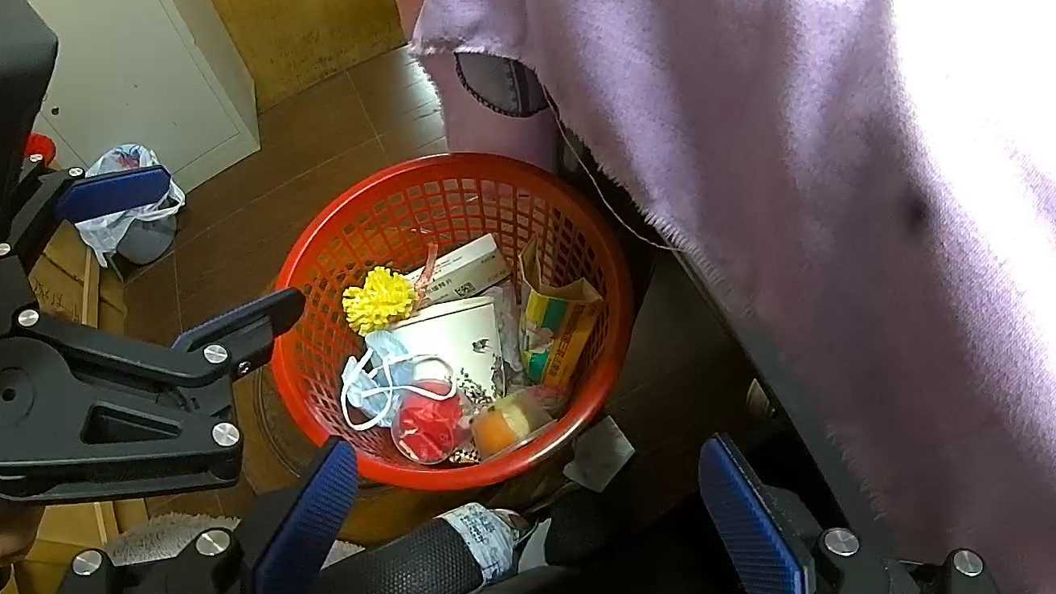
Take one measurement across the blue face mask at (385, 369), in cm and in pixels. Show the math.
Actual size: about 4.7 cm
Edges: (369, 333), (400, 400)
Size in the image = sqrt((400 - 369)^2 + (400 - 333)^2) = 74 px
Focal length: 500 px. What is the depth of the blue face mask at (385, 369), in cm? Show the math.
Distance from the camera = focal length * actual size / size in the image = 500 * 4.7 / 74 = 31.8 cm
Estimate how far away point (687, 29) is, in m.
0.105
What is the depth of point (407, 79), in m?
1.213
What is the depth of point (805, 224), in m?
0.093
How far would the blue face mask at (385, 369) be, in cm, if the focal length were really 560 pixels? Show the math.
Distance from the camera = focal length * actual size / size in the image = 560 * 4.7 / 74 = 35.6 cm
